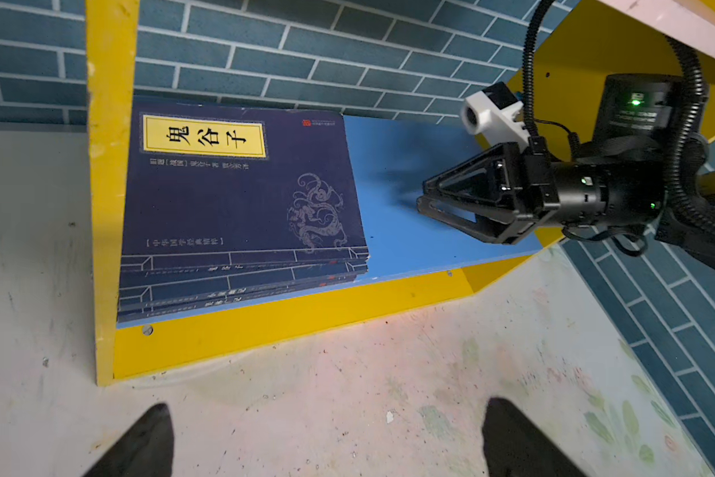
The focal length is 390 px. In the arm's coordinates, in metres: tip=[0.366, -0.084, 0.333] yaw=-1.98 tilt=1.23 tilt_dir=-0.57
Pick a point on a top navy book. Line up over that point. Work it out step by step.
Top navy book: at (240, 179)
Where the gripper would land: below the image
Offset right in the image ~ -0.014 m
Offset up in the image ~ 0.173 m
Image right, in the arm's axes = (cos(yaw), sin(yaw)) = (cos(-1.98), sin(-1.98)) = (-0.398, -0.917)
Image up, in the arm's axes = (-sin(yaw), cos(yaw)) = (0.917, -0.398)
Move = offset right * image right + offset up * image up = -0.014 * (-0.398, -0.917) + 0.173 * (0.917, -0.398) = (0.164, -0.056) m
Goal = tip + move = (0.366, -0.084) + (0.164, -0.056) = (0.530, -0.140) m
Distance to move = sqrt(0.164**2 + (-0.056)**2) = 0.173 m
Lined up before moving (within 0.02 m)? 0.173 >= 0.02, so no
